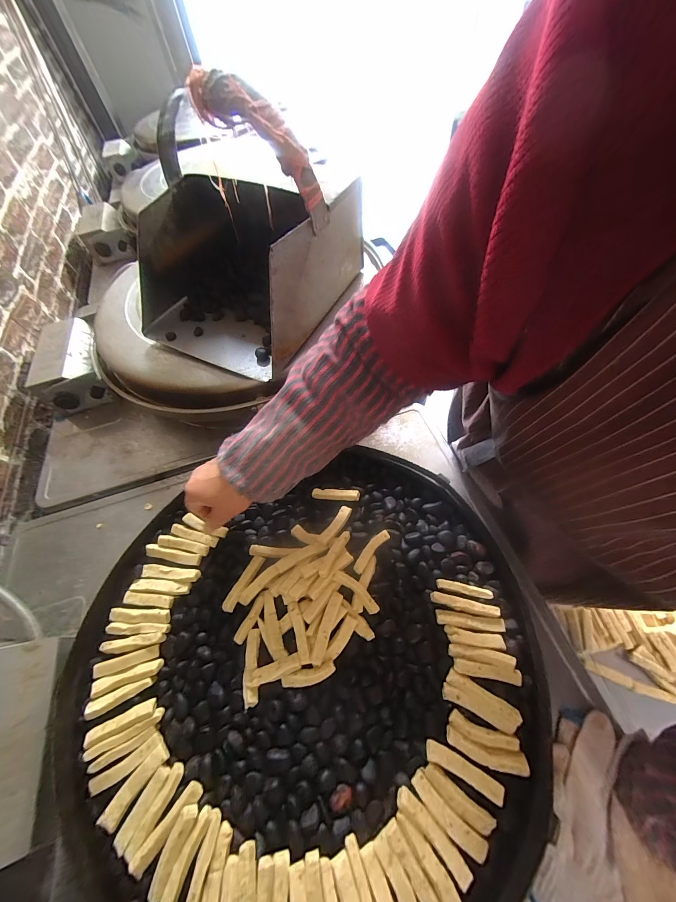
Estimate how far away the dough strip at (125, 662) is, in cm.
38.2
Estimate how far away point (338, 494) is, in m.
0.474
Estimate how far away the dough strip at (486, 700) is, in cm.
33.6
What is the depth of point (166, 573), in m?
0.429
